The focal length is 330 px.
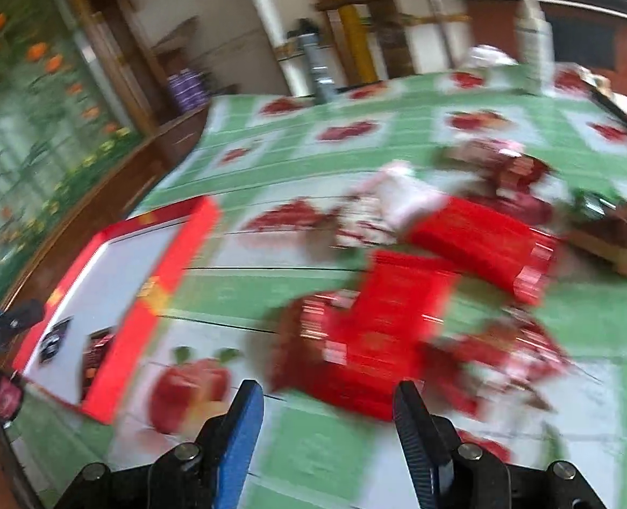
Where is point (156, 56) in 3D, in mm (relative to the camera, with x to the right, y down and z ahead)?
(-800, -1044, 1345)

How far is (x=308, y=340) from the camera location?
0.589 feet

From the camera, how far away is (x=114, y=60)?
1129mm

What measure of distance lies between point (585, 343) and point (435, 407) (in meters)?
0.098

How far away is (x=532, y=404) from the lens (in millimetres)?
128

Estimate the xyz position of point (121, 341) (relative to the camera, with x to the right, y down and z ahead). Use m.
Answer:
(-0.159, 0.066, 0.234)

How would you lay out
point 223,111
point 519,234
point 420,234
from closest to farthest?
point 519,234
point 420,234
point 223,111

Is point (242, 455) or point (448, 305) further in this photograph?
point (448, 305)

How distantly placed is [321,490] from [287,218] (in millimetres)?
245

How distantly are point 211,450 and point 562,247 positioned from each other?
24.5cm

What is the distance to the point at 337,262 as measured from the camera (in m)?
0.255

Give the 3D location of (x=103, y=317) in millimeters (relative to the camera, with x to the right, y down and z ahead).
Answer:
(-238, 62, 316)

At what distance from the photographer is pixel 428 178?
302 mm

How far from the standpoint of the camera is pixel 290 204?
0.344 m

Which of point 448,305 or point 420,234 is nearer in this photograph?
point 448,305

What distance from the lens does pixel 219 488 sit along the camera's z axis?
0.058m

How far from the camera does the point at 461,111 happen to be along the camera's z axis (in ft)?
1.350

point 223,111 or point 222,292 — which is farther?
point 223,111

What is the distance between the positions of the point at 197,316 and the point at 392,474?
0.651 feet

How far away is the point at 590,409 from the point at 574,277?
93 millimetres

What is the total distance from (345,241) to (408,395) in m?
0.165

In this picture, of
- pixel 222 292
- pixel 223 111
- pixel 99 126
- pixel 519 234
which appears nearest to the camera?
pixel 519 234

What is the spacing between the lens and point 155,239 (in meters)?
0.396
